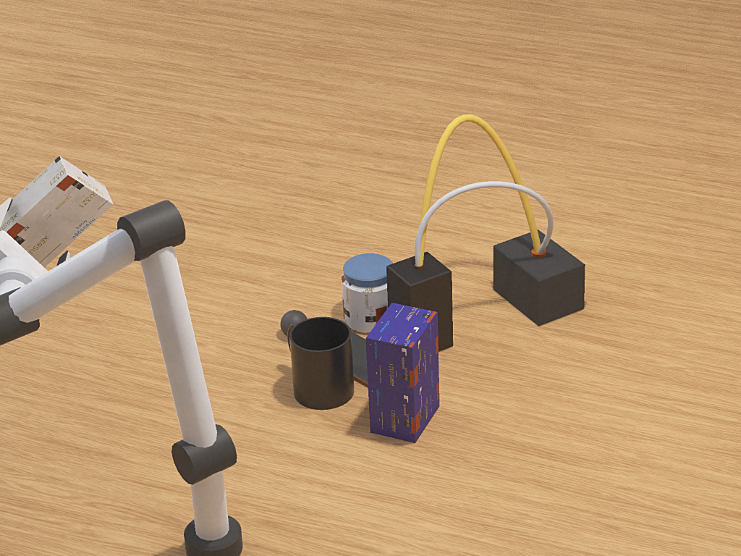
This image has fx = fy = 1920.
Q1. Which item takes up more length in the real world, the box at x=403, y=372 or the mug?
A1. box

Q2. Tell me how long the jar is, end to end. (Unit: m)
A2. 0.12

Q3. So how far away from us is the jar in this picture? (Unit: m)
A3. 2.84

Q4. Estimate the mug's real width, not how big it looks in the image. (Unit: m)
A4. 0.09

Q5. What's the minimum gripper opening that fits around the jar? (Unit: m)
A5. 0.07

